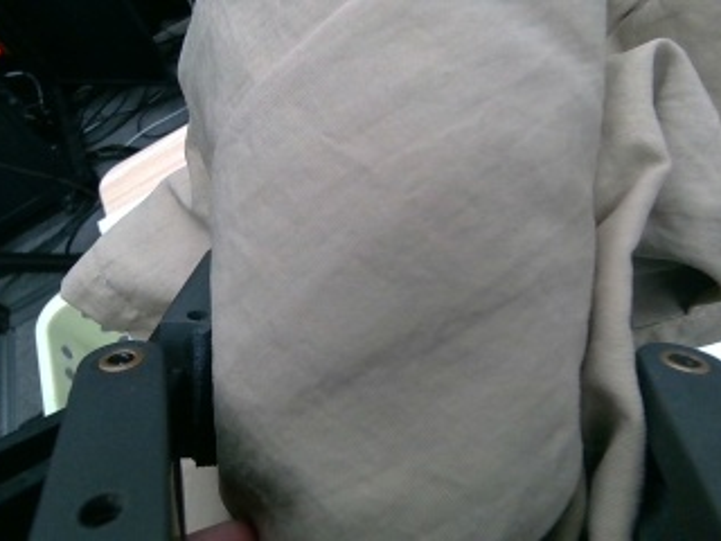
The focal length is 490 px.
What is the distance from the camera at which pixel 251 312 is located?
69 millimetres

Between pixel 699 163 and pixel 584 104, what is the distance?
26mm

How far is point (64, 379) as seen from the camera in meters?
0.235

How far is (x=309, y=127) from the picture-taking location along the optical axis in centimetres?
6.5

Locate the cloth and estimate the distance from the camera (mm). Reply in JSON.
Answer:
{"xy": [402, 260], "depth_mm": 62}

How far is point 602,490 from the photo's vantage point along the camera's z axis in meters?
0.070

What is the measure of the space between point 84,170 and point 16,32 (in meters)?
0.554

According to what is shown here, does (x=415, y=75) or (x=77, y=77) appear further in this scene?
(x=77, y=77)

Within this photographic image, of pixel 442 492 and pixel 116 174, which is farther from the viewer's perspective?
pixel 116 174

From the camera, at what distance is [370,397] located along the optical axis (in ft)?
0.213

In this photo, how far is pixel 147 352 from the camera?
0.074 m

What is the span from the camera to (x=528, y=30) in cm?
6.6

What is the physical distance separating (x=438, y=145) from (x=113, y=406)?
0.054 meters

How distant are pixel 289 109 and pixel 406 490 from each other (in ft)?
0.173

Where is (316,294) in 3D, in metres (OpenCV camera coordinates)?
(-0.006, 0.003, 0.064)

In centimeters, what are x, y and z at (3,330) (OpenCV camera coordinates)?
(-98.2, 16.4, 129.0)

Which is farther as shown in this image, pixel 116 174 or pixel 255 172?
pixel 116 174

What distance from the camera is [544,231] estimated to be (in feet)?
0.216
